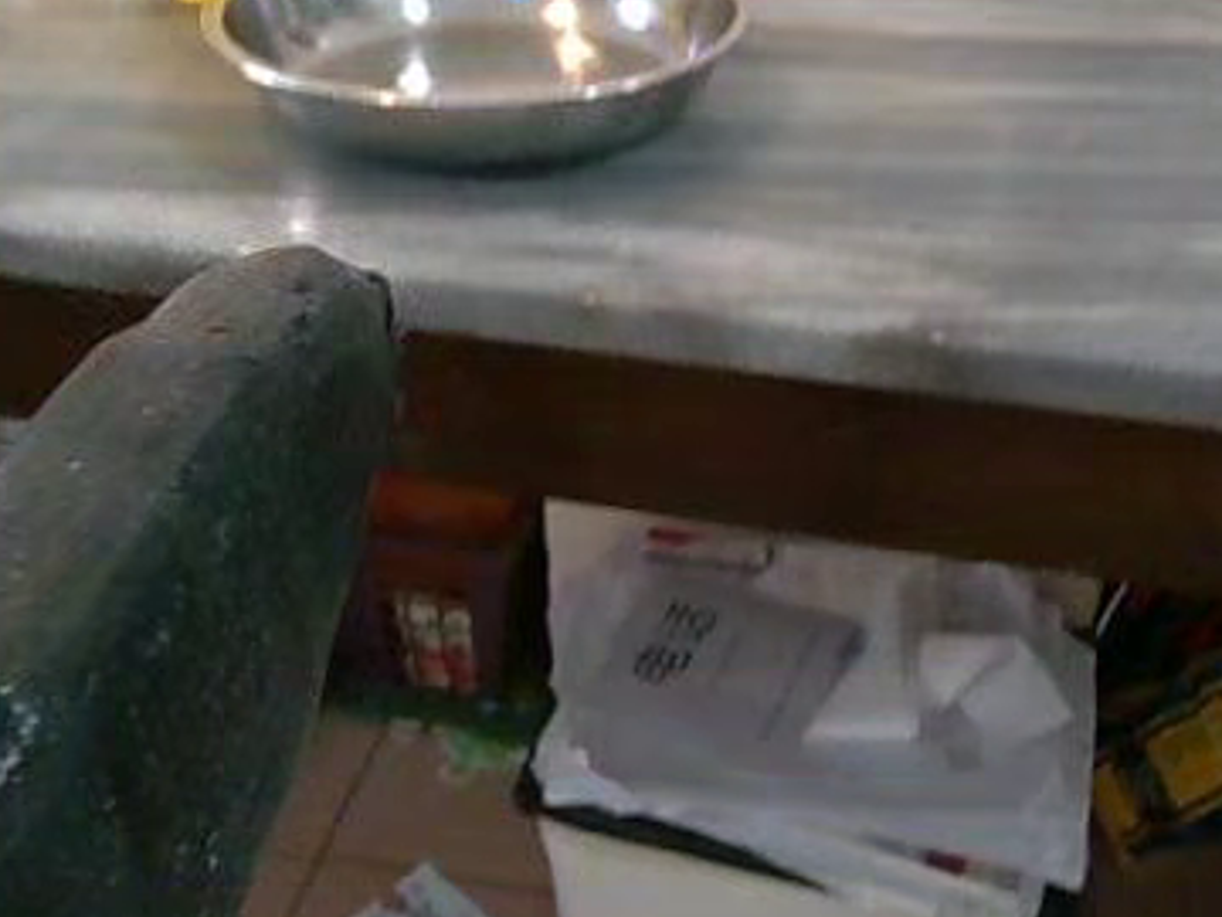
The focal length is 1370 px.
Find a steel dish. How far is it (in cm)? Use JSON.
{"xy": [476, 35], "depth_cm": 43.6}
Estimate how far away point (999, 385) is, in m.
0.311
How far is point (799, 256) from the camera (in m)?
0.335
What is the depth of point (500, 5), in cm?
44.6
